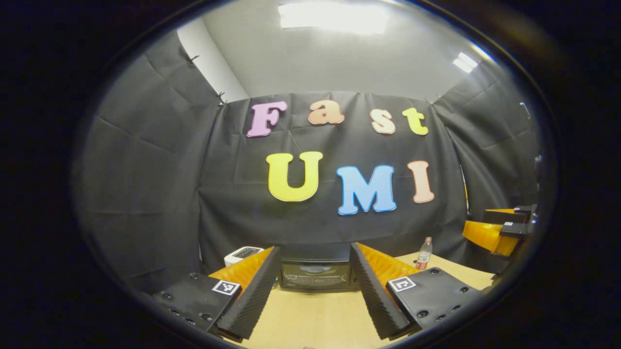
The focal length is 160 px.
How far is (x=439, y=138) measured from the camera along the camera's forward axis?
0.94 meters

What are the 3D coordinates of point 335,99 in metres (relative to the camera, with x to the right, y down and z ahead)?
(0.200, -0.731, 1.122)

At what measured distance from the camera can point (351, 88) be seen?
2.04 m

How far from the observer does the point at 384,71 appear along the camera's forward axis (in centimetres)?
156.4

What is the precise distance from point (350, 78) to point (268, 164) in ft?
6.75

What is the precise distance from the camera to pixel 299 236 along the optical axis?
828 mm

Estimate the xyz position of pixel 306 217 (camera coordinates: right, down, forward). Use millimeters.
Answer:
(-25, 262, 858)

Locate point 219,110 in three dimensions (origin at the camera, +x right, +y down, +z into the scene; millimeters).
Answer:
(-864, -720, 1147)

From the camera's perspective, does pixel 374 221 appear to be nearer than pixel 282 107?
Yes

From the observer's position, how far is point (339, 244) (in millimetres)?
792

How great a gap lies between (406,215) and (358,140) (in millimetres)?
650

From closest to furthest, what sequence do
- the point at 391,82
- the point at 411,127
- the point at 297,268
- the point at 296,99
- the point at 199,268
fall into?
the point at 297,268
the point at 199,268
the point at 411,127
the point at 296,99
the point at 391,82

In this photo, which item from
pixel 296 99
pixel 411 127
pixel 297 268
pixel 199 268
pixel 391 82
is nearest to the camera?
pixel 297 268

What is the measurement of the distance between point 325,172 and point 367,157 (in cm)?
30.4

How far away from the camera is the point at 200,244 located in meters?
0.80

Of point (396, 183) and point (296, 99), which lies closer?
point (396, 183)

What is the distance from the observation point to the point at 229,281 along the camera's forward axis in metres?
0.07

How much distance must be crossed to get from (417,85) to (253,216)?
9.459 feet

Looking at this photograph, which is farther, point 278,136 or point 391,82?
point 391,82

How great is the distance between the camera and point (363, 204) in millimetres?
860

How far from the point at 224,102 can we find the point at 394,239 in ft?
6.86

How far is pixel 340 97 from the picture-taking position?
1130 mm

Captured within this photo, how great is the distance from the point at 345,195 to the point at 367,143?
0.44 meters
